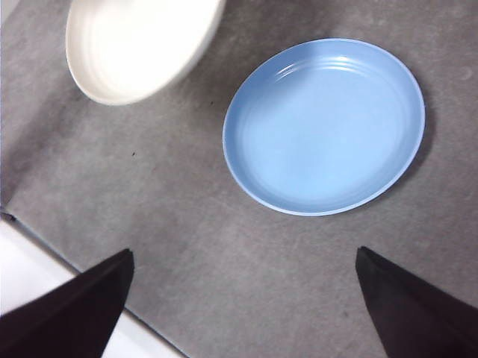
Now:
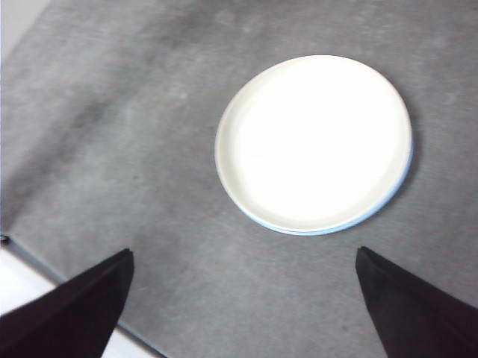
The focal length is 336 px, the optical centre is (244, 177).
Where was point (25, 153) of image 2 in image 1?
[22, 127]
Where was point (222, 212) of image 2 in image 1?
[223, 192]
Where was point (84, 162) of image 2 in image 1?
[82, 137]
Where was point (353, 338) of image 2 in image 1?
[354, 324]
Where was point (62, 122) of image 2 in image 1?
[59, 95]
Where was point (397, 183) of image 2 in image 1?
[407, 165]
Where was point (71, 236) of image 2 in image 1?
[69, 212]
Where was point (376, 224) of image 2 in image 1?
[383, 207]
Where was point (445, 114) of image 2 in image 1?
[462, 90]
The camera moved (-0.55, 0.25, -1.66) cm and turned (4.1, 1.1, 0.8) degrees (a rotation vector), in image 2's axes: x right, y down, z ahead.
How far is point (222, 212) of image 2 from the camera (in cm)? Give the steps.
Same point in image 1: (223, 192)
Lens distortion: small
Corrected for the turn = (223, 192) rotated by (-4.1, -1.1, -0.8) degrees = (217, 217)
Disparity in x = 217 − 222 = -5 px, too small to triangulate
Estimated depth ≈ 39.2 cm
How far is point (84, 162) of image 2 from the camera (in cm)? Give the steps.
Same point in image 1: (82, 137)
Lens distortion: small
Corrected for the turn = (82, 137) rotated by (-4.1, -1.1, -0.8) degrees = (75, 163)
Disparity in x = 75 − 84 = -9 px, too small to triangulate
Estimated depth ≈ 49.7 cm
